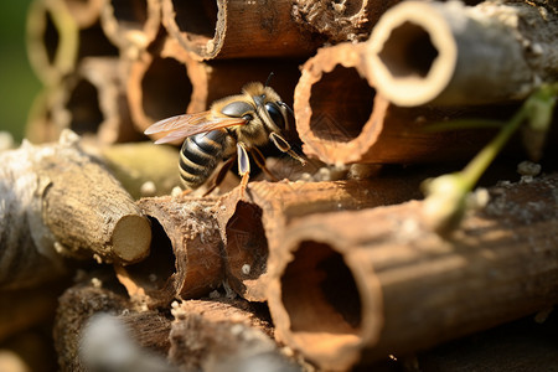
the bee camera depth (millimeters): 95
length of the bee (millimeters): 13
